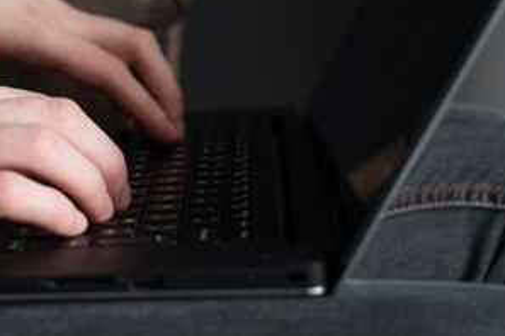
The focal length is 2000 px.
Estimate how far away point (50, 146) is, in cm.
75.4
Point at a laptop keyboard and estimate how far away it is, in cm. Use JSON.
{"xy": [172, 196], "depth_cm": 83.2}
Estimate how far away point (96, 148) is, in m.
0.777
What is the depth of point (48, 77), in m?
0.986
